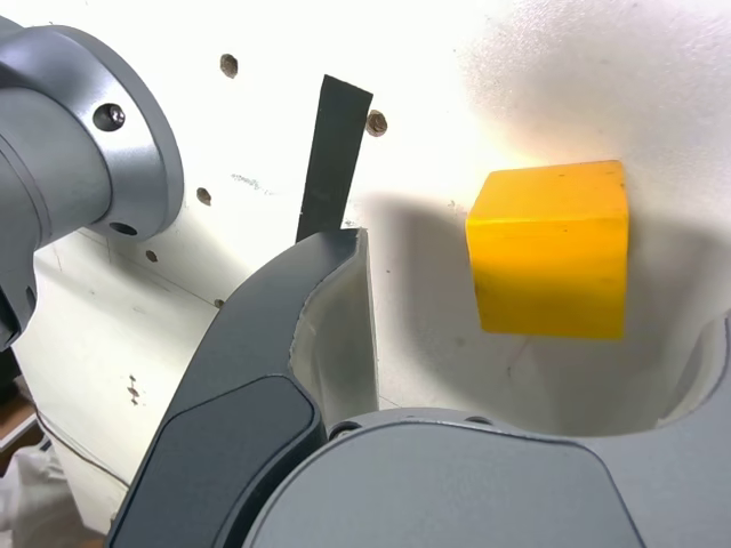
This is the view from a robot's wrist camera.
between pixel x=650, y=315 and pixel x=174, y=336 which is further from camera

Pixel x=174, y=336, it's more distant.

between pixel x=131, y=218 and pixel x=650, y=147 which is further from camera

Pixel x=131, y=218, it's more distant.

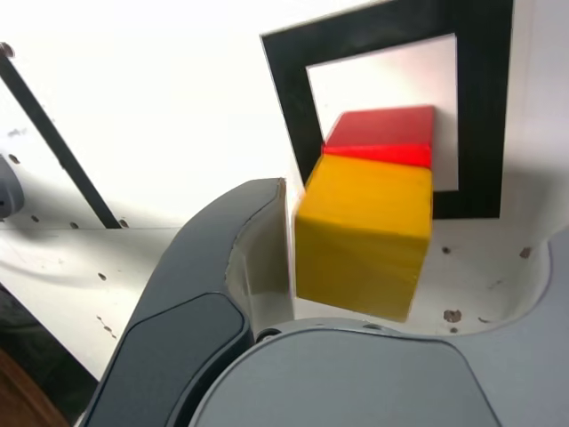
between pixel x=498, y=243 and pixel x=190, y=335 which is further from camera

Pixel x=498, y=243, it's more distant.

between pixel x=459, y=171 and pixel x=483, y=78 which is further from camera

Pixel x=459, y=171, it's more distant.

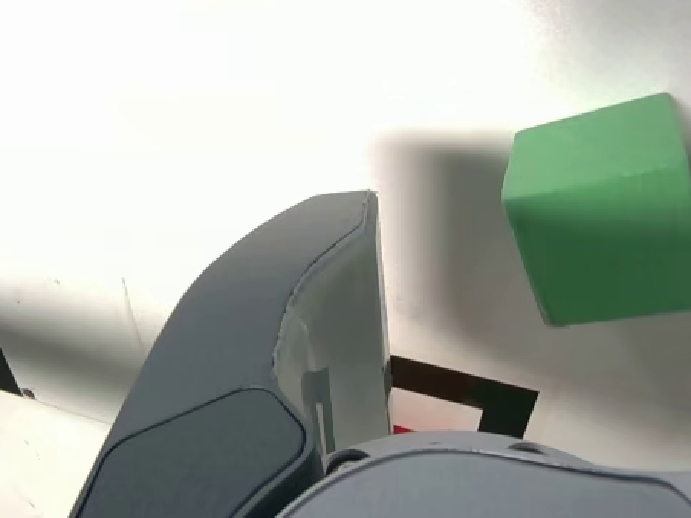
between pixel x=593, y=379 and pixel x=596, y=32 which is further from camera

Pixel x=593, y=379, it's more distant.

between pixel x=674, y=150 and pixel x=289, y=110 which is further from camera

Pixel x=289, y=110, it's more distant.

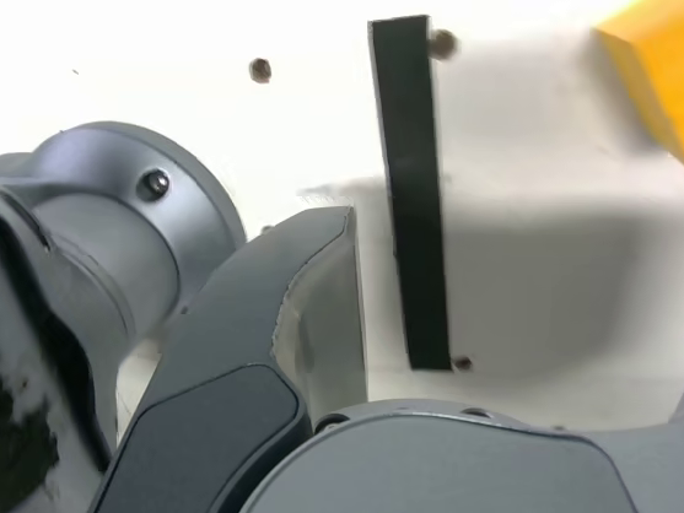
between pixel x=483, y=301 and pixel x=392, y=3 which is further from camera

Pixel x=483, y=301, it's more distant.

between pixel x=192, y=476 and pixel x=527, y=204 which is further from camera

Pixel x=527, y=204, it's more distant.

